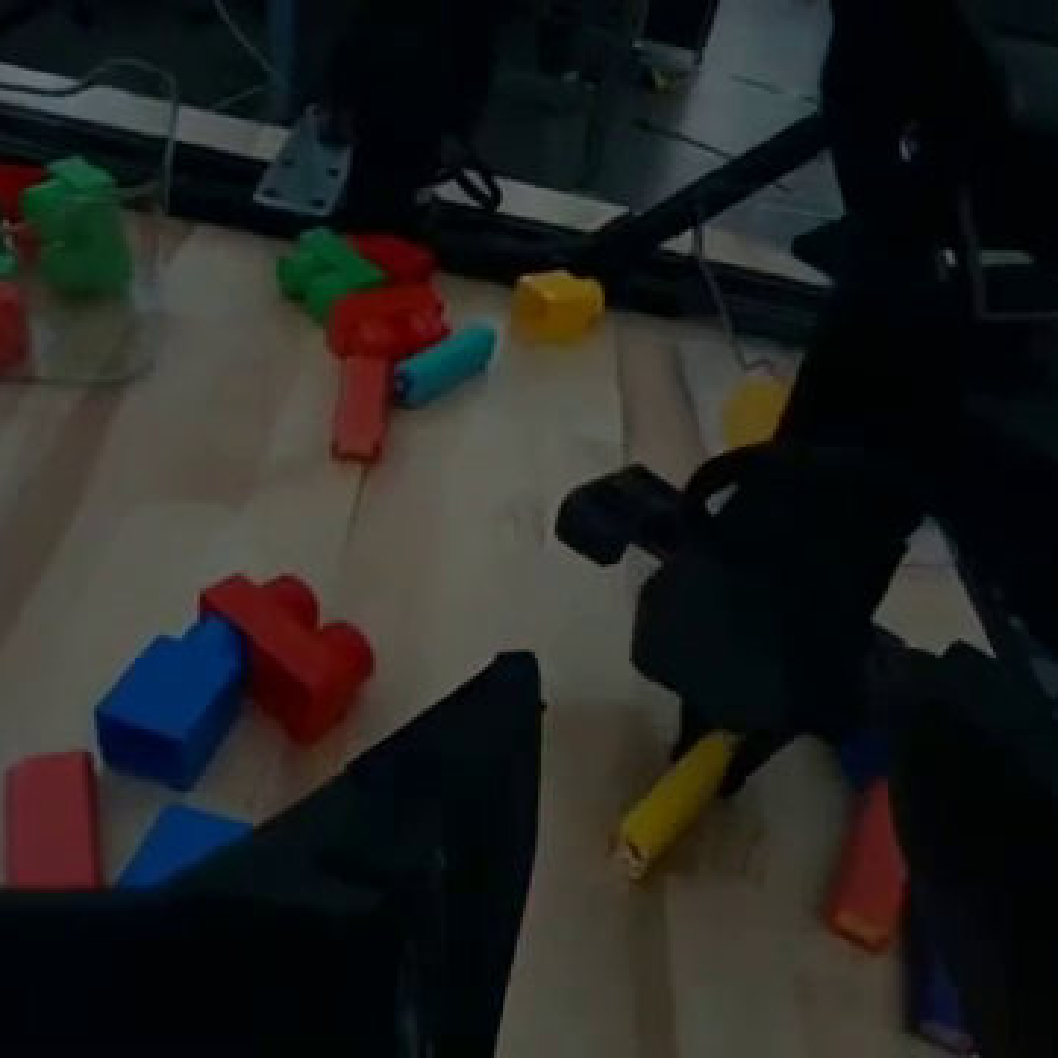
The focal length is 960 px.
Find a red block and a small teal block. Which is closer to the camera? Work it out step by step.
Red block: pixel (51, 821), depth: about 29.5 cm
Small teal block: pixel (442, 365), depth: about 53.2 cm
Depths: 29.5 < 53.2
Closer to the camera: red block
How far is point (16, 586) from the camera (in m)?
0.372
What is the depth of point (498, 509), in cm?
48.4
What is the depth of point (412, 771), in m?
0.075
